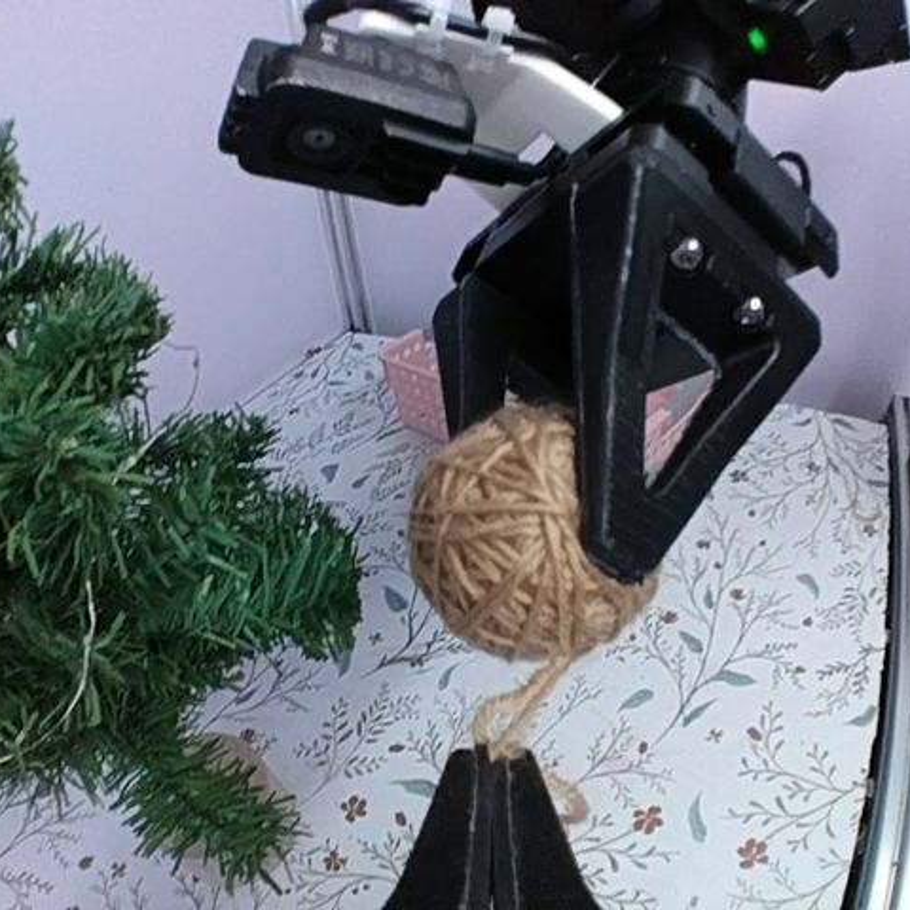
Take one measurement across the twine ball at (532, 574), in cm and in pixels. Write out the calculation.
True size ≈ 4.9 cm
Edges: (458, 438), (578, 657)
Size in the image = √((578 - 458)² + (657 - 438)²) = 250 px
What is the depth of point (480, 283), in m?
0.170
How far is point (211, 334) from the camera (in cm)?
71.6
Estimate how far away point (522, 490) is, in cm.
11.4
